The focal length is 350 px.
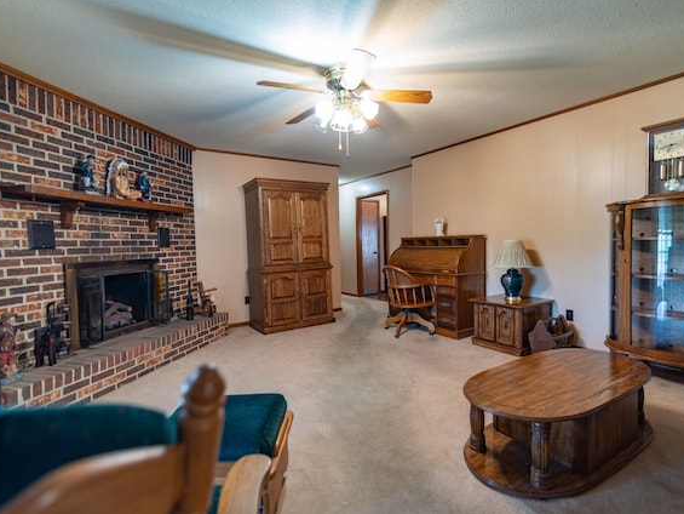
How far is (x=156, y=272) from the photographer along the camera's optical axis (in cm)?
383

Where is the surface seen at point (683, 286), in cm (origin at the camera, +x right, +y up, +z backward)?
(261, -23, -259)

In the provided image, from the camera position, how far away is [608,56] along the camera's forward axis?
2.43 m

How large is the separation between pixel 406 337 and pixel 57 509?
3.97m

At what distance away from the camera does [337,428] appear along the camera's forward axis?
7.03 ft

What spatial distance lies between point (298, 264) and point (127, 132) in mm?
2351

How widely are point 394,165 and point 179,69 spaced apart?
12.7ft

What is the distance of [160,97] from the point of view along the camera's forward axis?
3019 millimetres

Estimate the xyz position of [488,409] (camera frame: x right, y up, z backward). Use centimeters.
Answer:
(66, -68, -155)

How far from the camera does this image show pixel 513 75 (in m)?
2.69

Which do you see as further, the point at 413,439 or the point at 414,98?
the point at 414,98

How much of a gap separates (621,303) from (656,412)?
37.3 inches

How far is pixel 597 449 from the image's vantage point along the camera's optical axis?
165 centimetres

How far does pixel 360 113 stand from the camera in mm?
2647

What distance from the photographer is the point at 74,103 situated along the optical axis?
301cm

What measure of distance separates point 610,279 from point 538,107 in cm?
177

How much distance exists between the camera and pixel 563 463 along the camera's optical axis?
1666mm

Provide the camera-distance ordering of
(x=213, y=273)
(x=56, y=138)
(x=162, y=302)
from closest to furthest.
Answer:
(x=56, y=138)
(x=162, y=302)
(x=213, y=273)

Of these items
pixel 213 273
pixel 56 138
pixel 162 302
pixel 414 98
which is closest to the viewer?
pixel 414 98

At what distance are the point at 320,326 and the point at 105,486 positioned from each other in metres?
4.41

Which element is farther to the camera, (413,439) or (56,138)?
(56,138)

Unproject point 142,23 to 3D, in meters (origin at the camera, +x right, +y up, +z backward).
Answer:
(-1.14, 1.33, -2.02)

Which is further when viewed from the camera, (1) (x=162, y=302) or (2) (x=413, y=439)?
(1) (x=162, y=302)
